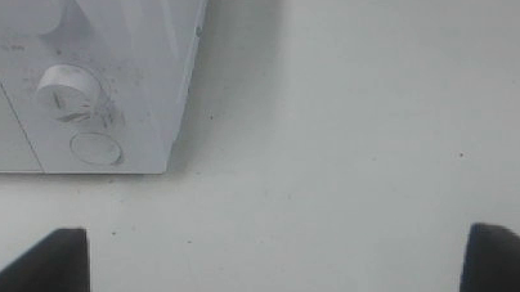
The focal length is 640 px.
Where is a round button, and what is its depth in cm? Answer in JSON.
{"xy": [93, 148], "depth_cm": 45.9}
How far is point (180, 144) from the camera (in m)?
0.519
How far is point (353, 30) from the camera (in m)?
0.609
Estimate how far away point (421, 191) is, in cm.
47.4
